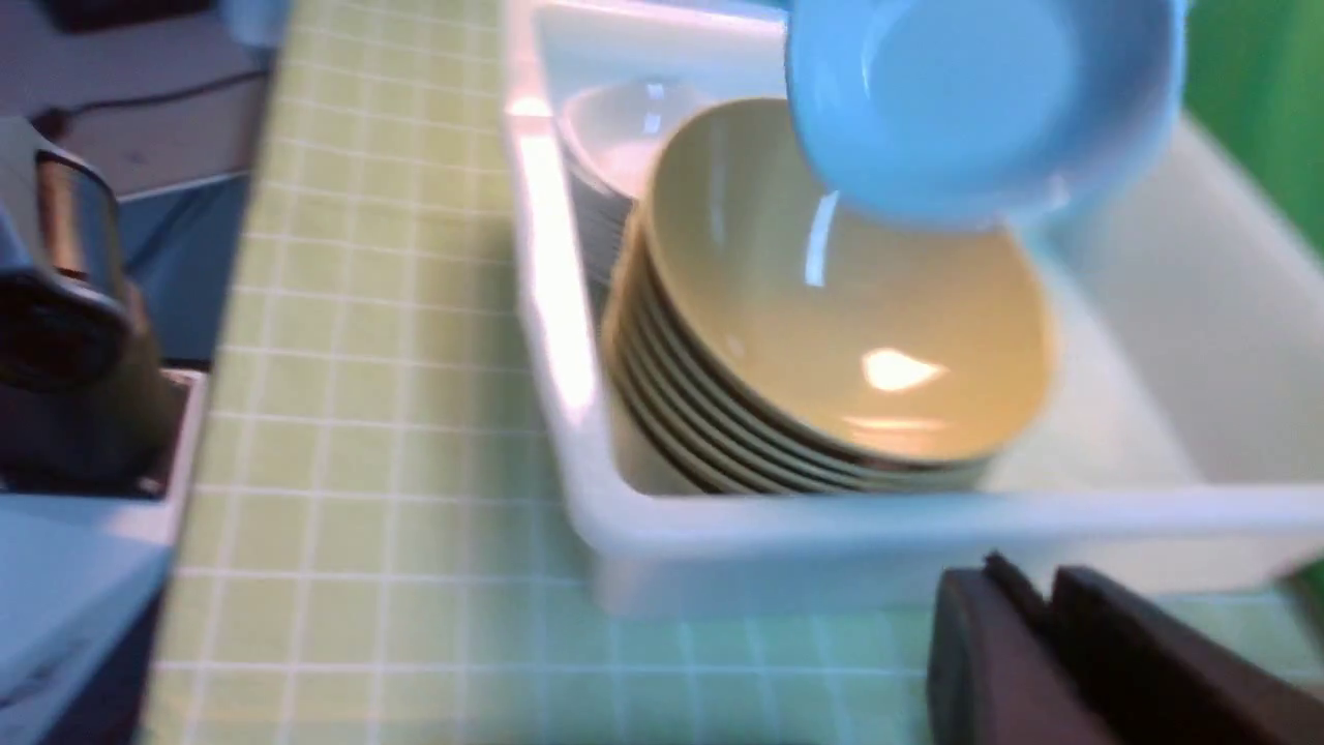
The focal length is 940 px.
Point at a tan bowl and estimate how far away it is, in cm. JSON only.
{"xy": [875, 327], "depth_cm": 51.5}
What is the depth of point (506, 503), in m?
0.536
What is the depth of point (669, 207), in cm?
47.8
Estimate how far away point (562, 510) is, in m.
0.541
